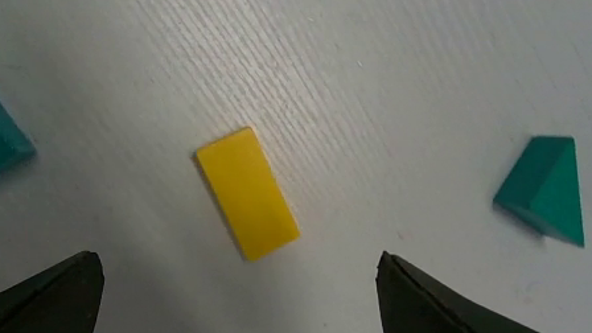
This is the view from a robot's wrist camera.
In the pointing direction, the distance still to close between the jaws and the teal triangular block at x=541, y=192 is 2.4 in.
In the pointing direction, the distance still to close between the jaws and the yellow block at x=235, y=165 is 2.4 in.
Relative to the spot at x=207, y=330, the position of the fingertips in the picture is higher.
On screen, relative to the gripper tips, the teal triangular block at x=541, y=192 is higher.
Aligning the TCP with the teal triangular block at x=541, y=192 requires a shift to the right.
